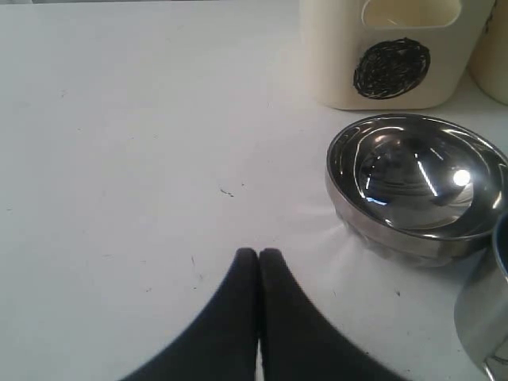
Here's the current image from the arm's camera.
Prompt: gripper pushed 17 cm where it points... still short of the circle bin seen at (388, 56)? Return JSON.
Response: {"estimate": true}

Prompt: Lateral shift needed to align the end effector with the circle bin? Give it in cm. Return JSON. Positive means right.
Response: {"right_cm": 11.7}

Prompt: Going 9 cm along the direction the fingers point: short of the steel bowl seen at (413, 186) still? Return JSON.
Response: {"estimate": true}

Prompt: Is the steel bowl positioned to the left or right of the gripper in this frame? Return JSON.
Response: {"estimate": "right"}

